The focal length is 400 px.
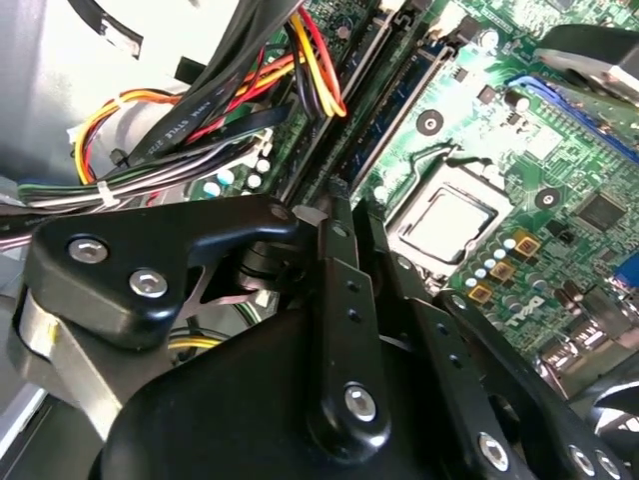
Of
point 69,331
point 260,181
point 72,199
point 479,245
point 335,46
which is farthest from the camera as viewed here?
point 479,245

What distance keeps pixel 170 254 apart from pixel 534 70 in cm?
16.4

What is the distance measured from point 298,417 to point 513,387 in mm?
58

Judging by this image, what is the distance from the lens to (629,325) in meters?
0.201

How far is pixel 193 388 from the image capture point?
61 mm

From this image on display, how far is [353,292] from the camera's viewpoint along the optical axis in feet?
0.297

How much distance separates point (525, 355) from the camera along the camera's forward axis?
0.837 ft

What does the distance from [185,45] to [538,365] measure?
27.6cm

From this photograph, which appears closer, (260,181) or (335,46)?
(335,46)

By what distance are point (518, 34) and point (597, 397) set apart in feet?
0.570

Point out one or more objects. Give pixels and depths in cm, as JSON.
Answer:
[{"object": "blue strip", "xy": [396, 107], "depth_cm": 16.0}]

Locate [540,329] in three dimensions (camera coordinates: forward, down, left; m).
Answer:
(0.244, 0.057, -0.138)

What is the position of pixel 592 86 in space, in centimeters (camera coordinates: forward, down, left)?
(12.6, -4.9, -8.9)

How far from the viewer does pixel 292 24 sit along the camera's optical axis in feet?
0.340

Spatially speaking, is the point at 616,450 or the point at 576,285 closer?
the point at 616,450

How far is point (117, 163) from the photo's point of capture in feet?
0.428

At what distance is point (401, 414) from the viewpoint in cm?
7.4

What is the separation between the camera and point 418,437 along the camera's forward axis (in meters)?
0.071
